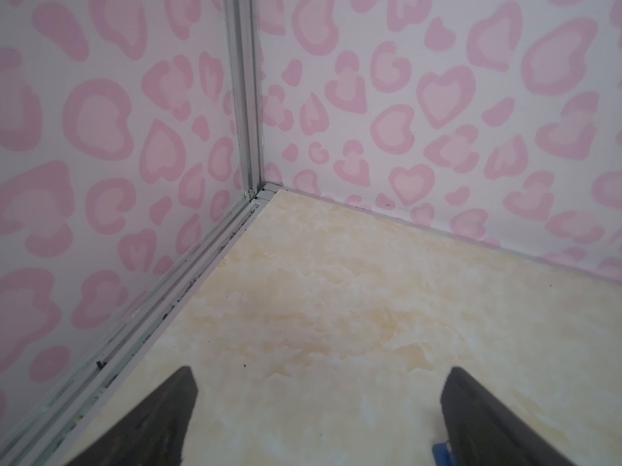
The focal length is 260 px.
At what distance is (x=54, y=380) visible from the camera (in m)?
0.282

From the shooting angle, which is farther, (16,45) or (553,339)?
(553,339)

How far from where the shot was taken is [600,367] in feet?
0.946

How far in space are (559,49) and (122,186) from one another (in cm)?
52.1

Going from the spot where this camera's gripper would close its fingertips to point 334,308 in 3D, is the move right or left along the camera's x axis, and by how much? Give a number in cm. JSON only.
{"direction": "right", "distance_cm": 2.7}

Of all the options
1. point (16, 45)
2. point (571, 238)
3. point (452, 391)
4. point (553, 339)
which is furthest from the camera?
point (571, 238)

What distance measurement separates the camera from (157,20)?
0.932 ft

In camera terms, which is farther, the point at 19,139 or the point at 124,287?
the point at 124,287

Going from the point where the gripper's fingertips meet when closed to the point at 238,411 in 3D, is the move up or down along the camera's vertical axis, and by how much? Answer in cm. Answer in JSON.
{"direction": "down", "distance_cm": 10.1}

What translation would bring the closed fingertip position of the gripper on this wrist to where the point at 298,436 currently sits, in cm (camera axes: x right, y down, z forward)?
(-1.3, 11.5, 13.4)

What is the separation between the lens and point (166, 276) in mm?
394

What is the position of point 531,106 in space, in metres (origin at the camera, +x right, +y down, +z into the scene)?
(0.287, -0.154, 0.331)

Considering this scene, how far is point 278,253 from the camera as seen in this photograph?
380 millimetres

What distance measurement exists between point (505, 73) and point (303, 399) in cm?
42.8

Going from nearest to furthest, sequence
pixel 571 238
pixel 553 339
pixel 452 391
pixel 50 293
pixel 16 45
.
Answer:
pixel 452 391, pixel 16 45, pixel 50 293, pixel 553 339, pixel 571 238

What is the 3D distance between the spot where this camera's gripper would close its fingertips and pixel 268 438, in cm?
17.9

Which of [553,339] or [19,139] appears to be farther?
[553,339]

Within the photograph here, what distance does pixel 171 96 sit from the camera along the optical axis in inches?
12.84

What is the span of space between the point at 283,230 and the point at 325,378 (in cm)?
21.5

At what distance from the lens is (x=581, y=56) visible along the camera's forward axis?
0.956 feet

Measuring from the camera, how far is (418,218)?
472mm

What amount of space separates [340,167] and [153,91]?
0.290 metres

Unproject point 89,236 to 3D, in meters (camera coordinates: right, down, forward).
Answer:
(-0.230, 0.003, 0.278)

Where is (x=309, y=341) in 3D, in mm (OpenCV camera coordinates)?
(-2, 112, 290)

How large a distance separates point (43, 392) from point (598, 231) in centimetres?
73.2

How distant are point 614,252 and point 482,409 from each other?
0.530 meters

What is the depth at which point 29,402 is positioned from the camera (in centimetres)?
26.4
